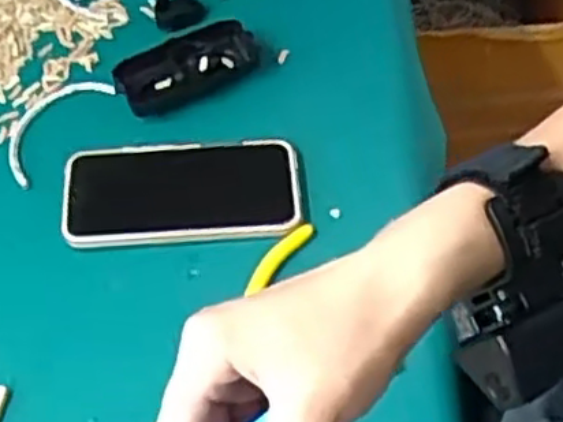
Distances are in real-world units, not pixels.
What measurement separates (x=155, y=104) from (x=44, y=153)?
0.091 m

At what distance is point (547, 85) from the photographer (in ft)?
3.840

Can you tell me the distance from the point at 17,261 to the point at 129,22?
232 mm

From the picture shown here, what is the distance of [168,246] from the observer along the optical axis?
596mm

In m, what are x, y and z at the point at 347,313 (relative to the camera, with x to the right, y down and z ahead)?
(0.023, 0.036, 0.312)

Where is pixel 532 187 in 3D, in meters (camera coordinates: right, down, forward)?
(0.092, -0.009, 0.331)

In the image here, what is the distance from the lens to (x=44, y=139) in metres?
0.650

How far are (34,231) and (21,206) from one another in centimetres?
2.8

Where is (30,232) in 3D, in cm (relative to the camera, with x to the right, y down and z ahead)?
(-17.4, 1.5, 60.4)

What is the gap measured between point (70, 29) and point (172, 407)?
0.469 meters

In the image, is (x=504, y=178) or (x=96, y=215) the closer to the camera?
(x=504, y=178)

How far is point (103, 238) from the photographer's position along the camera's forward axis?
0.593 meters

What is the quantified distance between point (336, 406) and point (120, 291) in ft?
1.046

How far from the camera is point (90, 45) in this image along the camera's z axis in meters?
0.700

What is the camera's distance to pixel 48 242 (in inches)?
23.69

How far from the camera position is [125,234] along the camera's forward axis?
59.3 centimetres

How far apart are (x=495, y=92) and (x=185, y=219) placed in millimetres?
691

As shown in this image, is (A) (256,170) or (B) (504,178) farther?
(A) (256,170)

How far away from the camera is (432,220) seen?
0.339m

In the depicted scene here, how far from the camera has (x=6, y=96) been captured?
679mm
